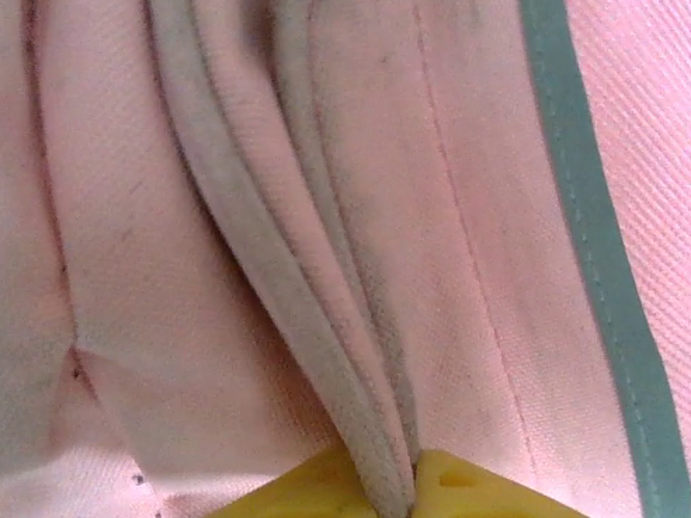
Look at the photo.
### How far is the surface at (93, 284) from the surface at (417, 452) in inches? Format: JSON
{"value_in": 2.1}

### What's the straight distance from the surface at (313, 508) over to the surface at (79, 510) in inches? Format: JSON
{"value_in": 1.7}

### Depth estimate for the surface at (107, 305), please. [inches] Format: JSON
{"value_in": 3.2}

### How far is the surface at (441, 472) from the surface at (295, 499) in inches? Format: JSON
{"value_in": 0.9}

